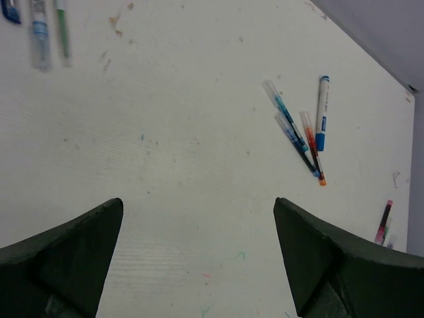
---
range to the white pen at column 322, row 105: 48 centimeters.
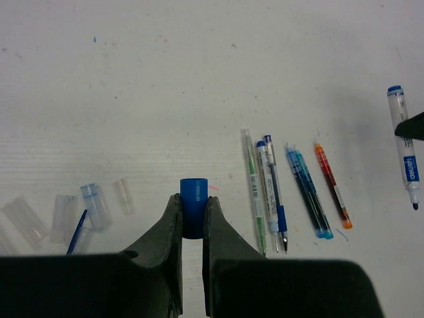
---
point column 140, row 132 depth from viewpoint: 26 centimeters.
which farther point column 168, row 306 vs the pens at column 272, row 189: The pens at column 272, row 189.
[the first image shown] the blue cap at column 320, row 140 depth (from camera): 47 centimeters.
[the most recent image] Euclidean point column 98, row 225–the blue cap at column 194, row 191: 14 centimeters.
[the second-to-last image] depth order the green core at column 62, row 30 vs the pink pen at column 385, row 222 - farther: The pink pen.
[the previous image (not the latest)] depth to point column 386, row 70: 64 centimeters.
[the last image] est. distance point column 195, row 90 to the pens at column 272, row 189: 14 centimeters.
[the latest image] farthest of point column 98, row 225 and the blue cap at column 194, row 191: Point column 98, row 225.
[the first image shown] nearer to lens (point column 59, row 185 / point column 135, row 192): Point column 59, row 185.
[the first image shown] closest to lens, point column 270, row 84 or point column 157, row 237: Point column 157, row 237.
